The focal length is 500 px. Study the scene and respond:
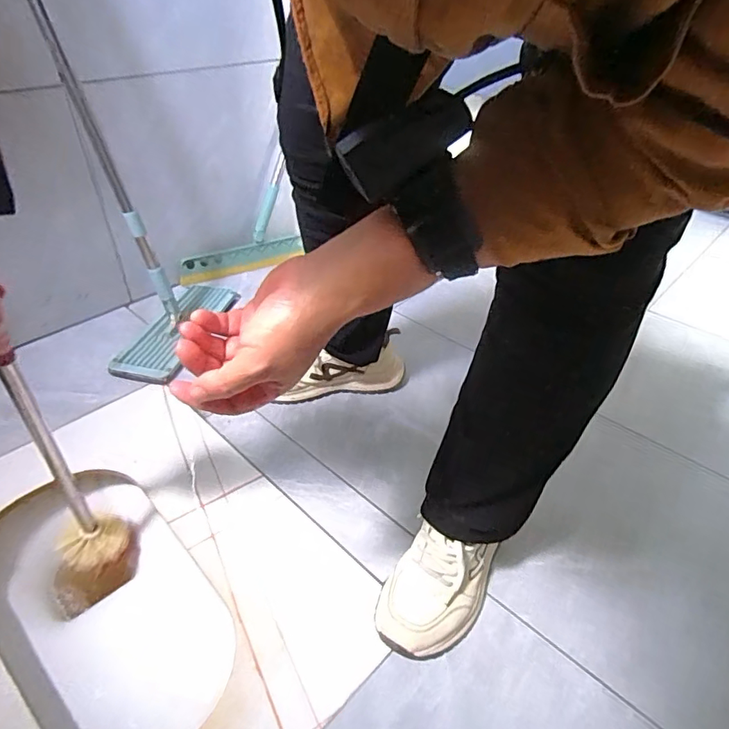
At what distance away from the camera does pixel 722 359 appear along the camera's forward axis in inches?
41.09

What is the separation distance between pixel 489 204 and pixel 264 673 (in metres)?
0.510

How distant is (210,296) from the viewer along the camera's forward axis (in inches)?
42.43

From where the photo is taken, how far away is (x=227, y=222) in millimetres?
1116

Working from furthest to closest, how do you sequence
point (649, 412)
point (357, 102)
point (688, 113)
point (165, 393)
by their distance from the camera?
point (649, 412) > point (165, 393) > point (357, 102) > point (688, 113)

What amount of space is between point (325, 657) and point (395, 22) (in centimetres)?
56.5

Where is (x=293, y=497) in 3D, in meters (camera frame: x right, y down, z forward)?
(-0.101, 0.189, 0.690)

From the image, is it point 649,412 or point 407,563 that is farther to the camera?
point 649,412

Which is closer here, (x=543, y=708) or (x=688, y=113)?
(x=688, y=113)

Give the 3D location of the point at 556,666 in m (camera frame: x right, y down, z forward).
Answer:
(0.208, 0.329, 0.522)

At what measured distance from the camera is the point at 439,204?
28.2cm

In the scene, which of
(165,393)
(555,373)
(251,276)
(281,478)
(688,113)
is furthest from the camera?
(251,276)

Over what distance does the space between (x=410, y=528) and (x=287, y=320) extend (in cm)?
43.9

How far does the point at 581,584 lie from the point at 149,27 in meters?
1.098

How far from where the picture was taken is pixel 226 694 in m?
0.500

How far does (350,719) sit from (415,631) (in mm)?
106

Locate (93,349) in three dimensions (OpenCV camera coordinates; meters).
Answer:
(-0.516, -0.027, 0.942)

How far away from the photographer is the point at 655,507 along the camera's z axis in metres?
0.700

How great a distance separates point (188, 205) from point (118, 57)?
0.264m

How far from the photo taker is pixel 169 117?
0.962 meters

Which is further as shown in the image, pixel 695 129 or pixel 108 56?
pixel 108 56

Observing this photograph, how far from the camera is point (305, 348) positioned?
1.016ft

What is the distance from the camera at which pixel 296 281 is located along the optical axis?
1.021ft
